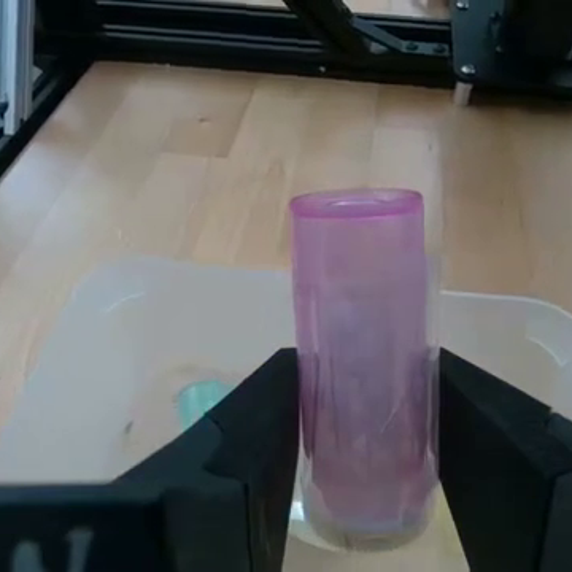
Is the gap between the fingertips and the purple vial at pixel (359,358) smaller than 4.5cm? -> yes
